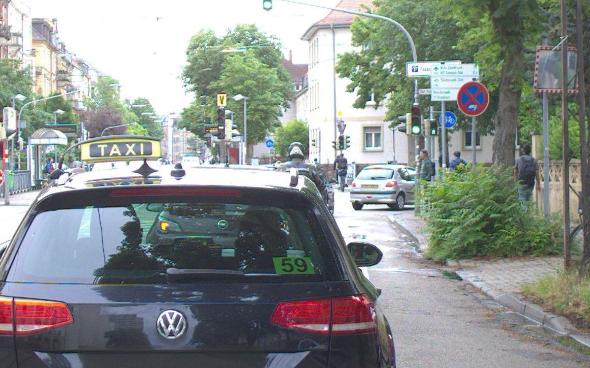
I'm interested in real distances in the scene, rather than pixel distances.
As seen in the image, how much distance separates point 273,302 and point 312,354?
0.77 ft

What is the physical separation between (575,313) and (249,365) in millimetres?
11413

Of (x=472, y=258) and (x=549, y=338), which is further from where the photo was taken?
(x=472, y=258)

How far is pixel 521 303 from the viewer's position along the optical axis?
19518mm

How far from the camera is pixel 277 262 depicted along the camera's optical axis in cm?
654

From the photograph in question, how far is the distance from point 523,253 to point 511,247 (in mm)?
226

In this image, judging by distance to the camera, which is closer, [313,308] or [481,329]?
[313,308]

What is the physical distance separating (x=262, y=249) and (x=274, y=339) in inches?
13.4

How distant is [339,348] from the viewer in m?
6.40

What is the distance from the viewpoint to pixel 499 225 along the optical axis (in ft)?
92.4

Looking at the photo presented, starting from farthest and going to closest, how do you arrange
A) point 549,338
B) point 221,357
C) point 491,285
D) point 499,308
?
point 491,285 > point 499,308 > point 549,338 > point 221,357

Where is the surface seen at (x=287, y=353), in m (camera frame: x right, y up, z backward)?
(-0.03, -0.60, -6.36)

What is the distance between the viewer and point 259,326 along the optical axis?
6433mm

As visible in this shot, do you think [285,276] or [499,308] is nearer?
[285,276]

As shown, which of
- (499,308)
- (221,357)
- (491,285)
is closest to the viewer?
(221,357)

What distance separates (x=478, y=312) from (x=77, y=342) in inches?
487

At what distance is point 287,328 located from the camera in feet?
21.2

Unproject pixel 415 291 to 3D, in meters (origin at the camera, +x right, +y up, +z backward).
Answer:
(1.44, -1.27, -21.34)

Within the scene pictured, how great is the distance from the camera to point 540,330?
1680 cm

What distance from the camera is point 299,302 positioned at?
21.3 feet

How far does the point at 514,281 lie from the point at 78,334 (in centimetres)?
1704

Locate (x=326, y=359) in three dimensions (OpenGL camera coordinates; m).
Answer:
(0.11, -0.63, -6.43)

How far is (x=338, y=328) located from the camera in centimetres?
653
